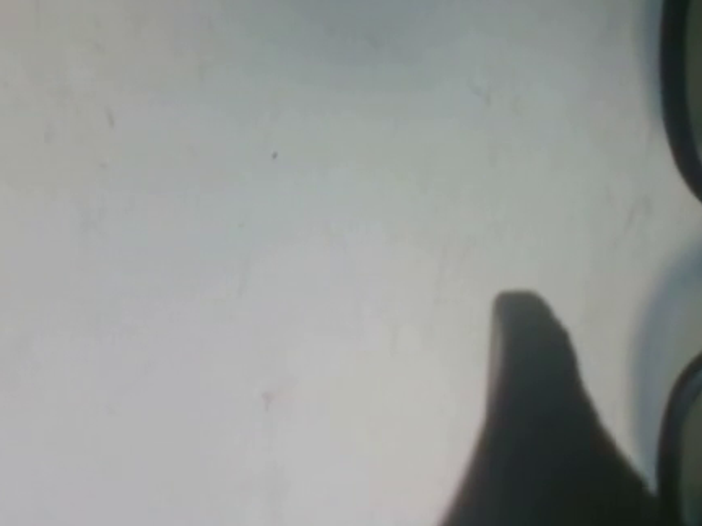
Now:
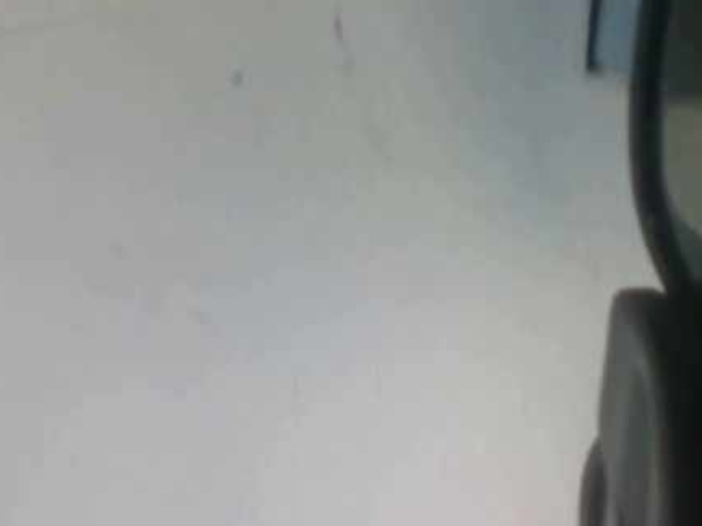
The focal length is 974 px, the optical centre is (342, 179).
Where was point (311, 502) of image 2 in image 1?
[173, 119]
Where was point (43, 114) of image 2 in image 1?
out of view
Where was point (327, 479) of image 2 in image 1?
[194, 84]
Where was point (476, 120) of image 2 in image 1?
out of view
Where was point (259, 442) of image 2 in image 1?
[95, 28]
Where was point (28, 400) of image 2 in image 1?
out of view
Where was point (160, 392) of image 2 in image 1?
out of view
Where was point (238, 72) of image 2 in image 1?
out of view
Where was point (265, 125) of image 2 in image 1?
out of view
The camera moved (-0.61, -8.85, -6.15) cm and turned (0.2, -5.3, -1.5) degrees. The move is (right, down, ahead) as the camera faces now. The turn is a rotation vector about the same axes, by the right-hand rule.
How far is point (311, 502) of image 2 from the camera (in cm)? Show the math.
Match in image 1: (173, 119)
Lens distortion: small
Without the rotation = (173, 119) rotated by (-0.2, 5.3, 1.5) degrees = (266, 120)
Parallax in y = 120 - 502 = -382 px
Pixels from centre = 120 - 179 = -59 px
Depth = (focal length × move down - pixels from centre × move ahead) / parallax = (974 × (-8.85) - (-59) × (-6.15)) / (-382) = (-8619.9 - 362.85) / (-382) = -8982.75 / (-382) = 23.5 cm
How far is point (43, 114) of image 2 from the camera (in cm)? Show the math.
Match in image 1: out of view, so can't triangulate
Depth ≈ 21.0 cm
